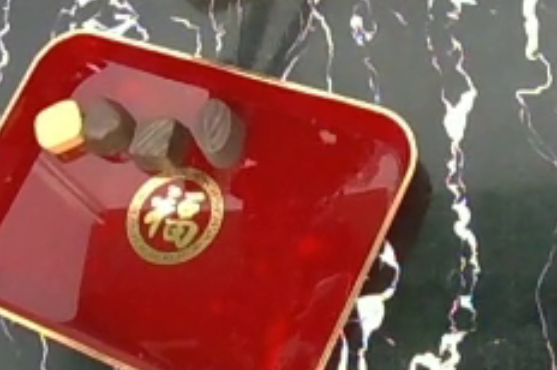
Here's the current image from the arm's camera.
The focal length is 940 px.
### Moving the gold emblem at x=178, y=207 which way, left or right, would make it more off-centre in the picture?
Left.

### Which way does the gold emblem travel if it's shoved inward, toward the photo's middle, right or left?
Right.

